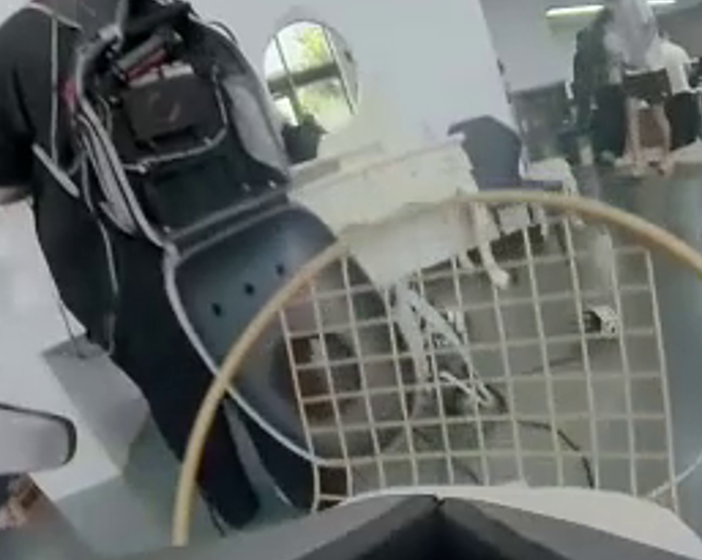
> Could you estimate how far the surface at (288, 1) is from the camera?
5.9 ft.
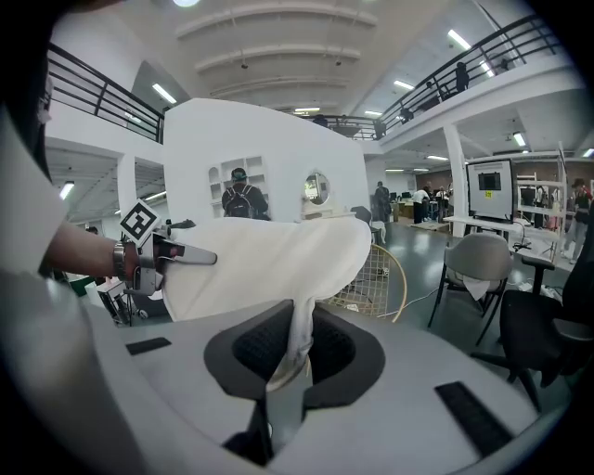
> Could you estimate how far the surface at (227, 121) is from the camera?
6.3 ft.
